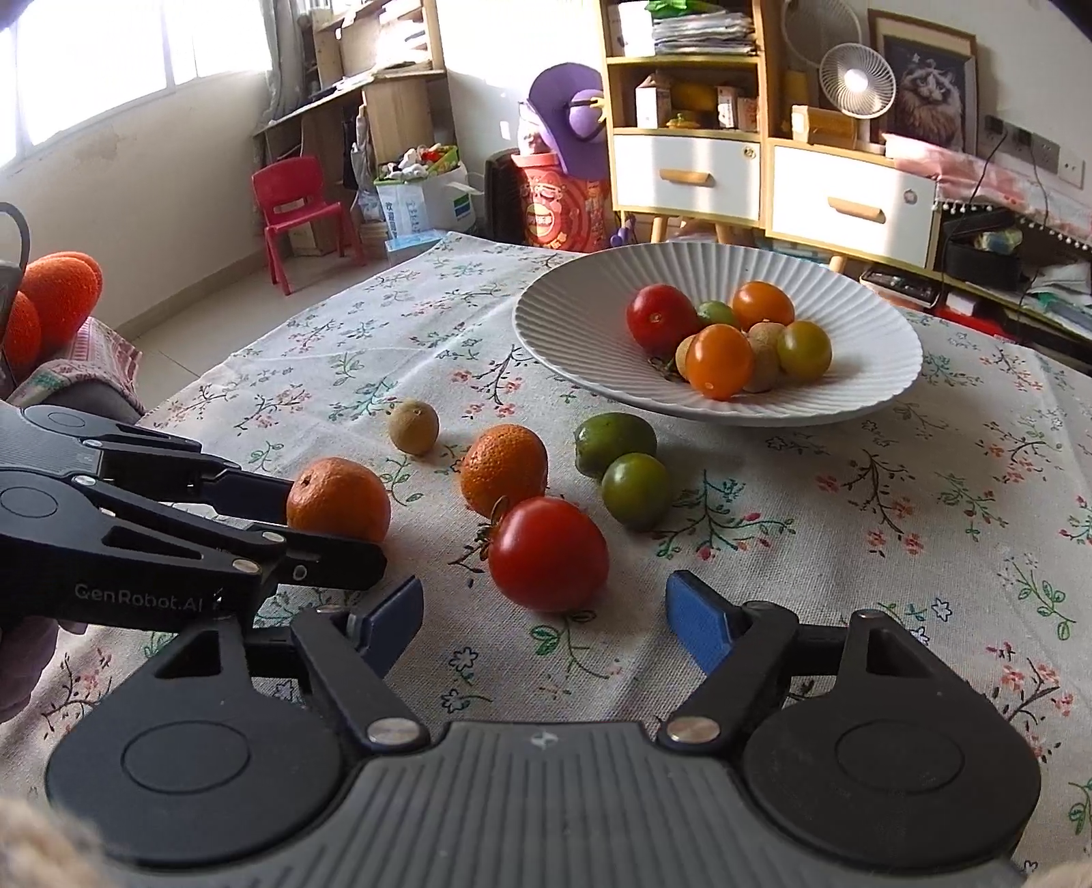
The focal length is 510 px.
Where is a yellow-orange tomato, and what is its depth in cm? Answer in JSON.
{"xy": [718, 358], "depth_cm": 19.7}
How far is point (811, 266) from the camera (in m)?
0.27
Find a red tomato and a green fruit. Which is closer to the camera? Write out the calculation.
Red tomato: pixel (547, 553), depth ≈ 13.9 cm
Green fruit: pixel (608, 436), depth ≈ 19.1 cm
Compare the depths: 13.9 < 19.1
Closer to the camera: red tomato
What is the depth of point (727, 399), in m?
0.20
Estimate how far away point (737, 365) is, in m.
0.19
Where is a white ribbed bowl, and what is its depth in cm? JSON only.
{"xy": [570, 315], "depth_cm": 25.8}
